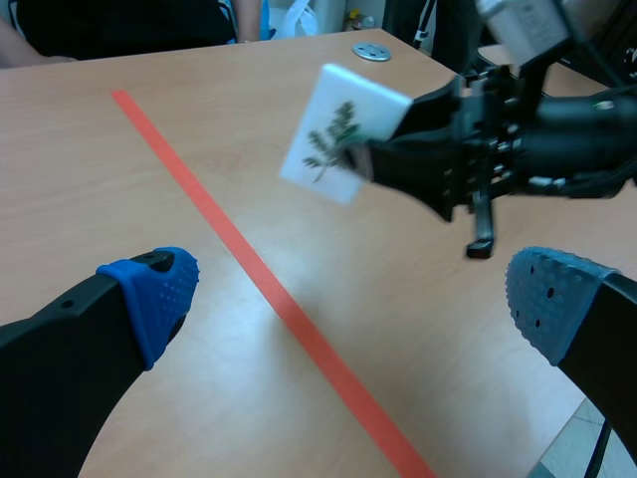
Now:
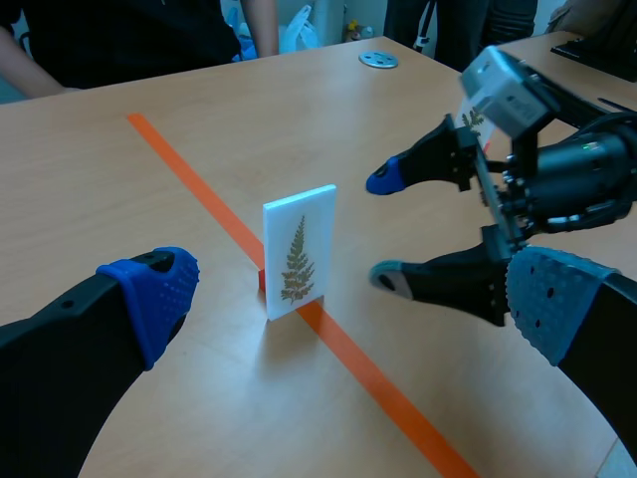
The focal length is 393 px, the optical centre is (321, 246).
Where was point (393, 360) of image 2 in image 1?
[357, 351]
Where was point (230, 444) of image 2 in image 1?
[190, 422]
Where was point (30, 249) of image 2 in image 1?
[3, 221]
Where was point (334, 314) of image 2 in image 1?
[304, 302]
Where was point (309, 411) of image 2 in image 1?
[270, 395]
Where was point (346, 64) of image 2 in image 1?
[339, 54]
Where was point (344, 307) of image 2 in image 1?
[314, 296]
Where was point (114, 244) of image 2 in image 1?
[90, 221]
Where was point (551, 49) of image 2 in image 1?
hidden
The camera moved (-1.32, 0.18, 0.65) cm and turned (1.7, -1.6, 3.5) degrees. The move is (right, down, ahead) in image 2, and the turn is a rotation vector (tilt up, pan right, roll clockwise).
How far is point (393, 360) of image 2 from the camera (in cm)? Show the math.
Match in image 1: (357, 351)
Lens distortion: small
Without the rotation = (357, 351) rotated by (-1.7, 1.6, -3.5) degrees = (375, 361)
Shift in x = 375 - 393 = -18 px
Pixels from centre = 375 - 321 = 54 px
Depth = (focal length · move right - pixels from centre · move ahead) / shift = (393 · (-1.32) - 54 · 0.65) / (-18) = (-518.76 - 35.1) / (-18) = -553.86 / (-18) = 30.8 cm
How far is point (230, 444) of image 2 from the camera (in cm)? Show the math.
Match in image 1: (190, 422)
Lens distortion: small
Without the rotation = (190, 422) rotated by (-1.7, 1.6, -3.5) degrees = (212, 442)
Shift in x = 212 - 230 = -18 px
Pixels from centre = 212 - 321 = -109 px
Depth = (focal length · move right - pixels from centre · move ahead) / shift = (393 · (-1.32) - (-109) · 0.65) / (-18) = (-518.76 - (-70.85)) / (-18) = -447.91 / (-18) = 24.9 cm
